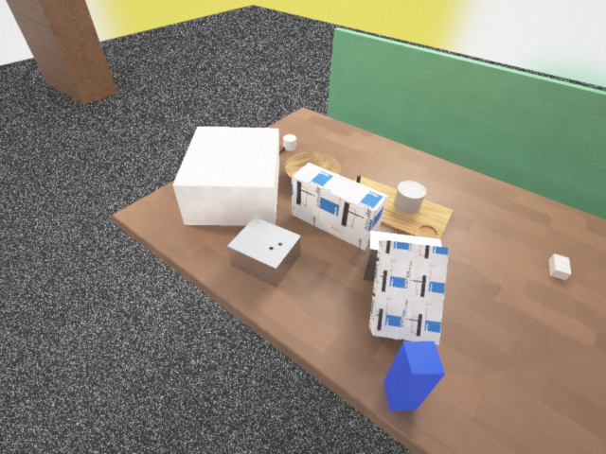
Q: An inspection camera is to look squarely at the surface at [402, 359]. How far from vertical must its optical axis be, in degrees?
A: 89
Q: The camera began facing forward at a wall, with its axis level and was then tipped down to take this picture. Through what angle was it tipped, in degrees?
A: 45
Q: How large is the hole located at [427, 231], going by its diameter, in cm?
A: 3.3
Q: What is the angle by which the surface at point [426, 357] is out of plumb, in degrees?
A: 90
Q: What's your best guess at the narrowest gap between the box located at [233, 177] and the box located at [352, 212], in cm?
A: 3.0
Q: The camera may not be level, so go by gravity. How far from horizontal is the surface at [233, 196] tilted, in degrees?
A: 90
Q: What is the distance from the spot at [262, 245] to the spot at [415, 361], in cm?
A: 28.2
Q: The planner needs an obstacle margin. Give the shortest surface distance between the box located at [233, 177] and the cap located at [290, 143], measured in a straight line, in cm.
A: 6.6
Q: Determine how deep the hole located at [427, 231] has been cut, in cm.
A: 0.5
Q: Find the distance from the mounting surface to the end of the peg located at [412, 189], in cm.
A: 4.1
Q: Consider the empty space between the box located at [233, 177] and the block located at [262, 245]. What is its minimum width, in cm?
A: 2.7
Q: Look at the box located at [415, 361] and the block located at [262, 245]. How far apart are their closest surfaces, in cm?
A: 20.5
